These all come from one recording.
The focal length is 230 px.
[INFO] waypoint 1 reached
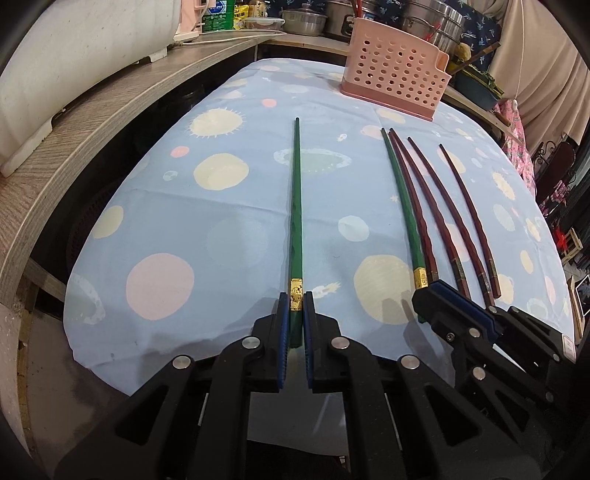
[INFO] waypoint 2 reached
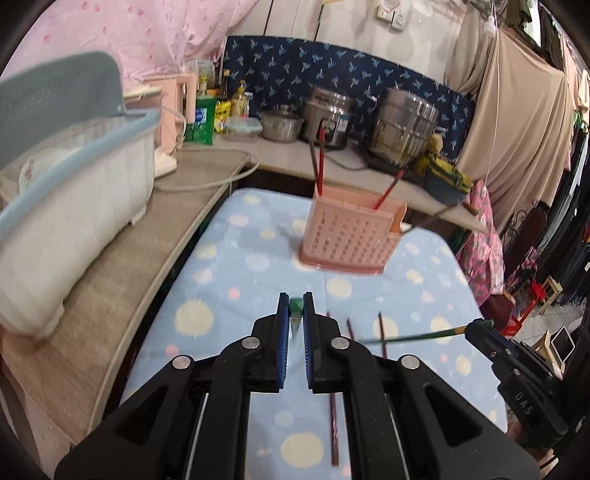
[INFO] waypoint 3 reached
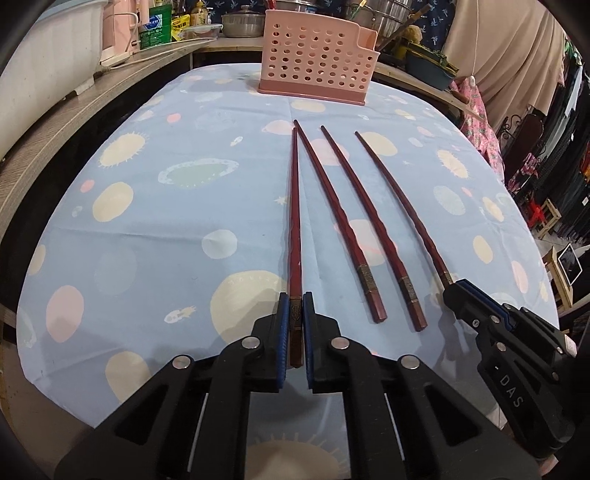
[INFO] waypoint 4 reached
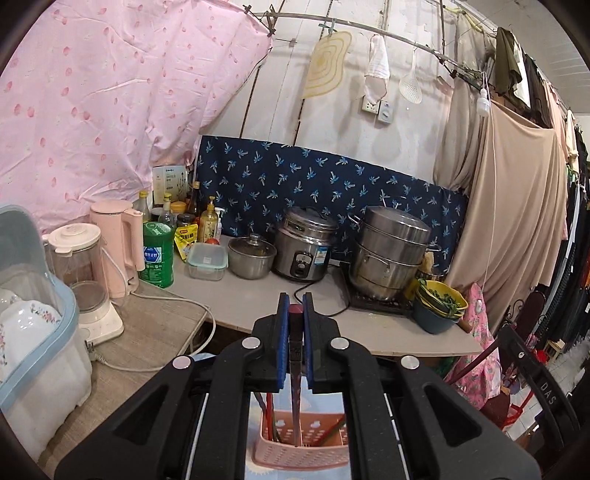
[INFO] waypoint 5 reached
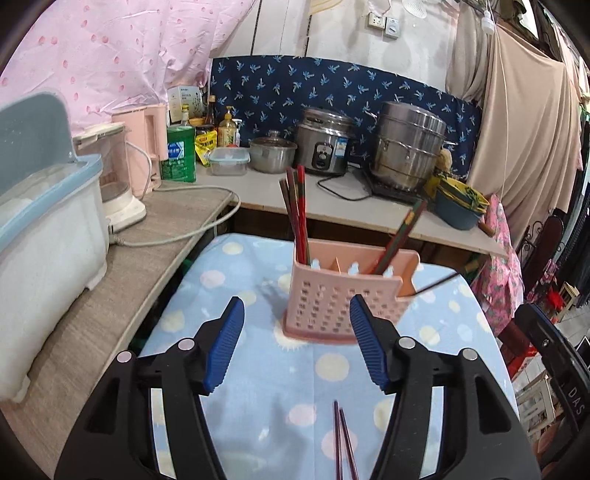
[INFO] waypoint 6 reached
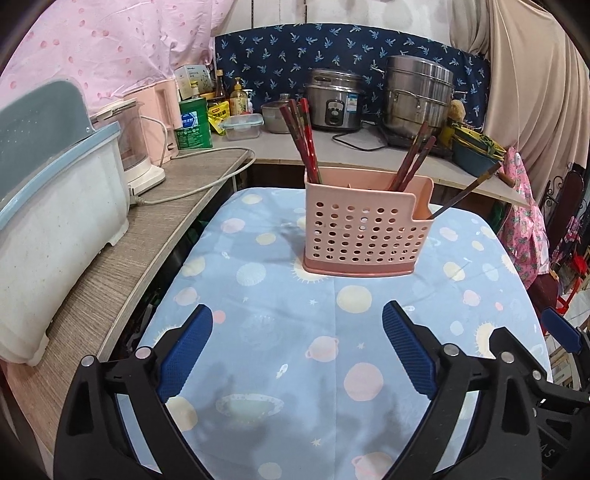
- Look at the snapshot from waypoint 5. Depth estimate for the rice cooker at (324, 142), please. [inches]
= 31.2
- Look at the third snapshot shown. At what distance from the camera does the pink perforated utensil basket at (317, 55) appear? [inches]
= 10.1
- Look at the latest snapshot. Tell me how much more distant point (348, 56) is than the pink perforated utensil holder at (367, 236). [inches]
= 19.7
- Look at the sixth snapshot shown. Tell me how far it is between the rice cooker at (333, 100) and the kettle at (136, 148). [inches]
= 27.0
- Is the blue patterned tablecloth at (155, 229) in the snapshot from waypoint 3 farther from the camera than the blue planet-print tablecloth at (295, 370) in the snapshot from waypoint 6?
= No
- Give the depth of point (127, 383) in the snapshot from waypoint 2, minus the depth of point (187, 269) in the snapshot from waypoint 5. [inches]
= -9.6
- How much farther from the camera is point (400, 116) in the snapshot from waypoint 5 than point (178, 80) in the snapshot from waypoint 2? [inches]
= 7.5
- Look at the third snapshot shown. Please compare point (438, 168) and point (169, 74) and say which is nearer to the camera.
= point (438, 168)
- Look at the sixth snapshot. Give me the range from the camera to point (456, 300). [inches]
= 11.3
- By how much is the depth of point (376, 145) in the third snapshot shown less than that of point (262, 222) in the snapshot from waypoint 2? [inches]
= 10.4
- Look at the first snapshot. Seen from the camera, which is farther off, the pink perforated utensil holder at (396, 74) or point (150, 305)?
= pink perforated utensil holder at (396, 74)
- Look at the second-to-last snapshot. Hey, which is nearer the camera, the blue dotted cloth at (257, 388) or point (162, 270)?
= blue dotted cloth at (257, 388)
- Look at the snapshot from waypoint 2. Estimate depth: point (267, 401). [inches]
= 9.4
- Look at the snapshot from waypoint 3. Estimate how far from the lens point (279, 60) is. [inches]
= 10.3
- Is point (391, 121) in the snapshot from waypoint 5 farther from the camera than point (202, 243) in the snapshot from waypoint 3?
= Yes
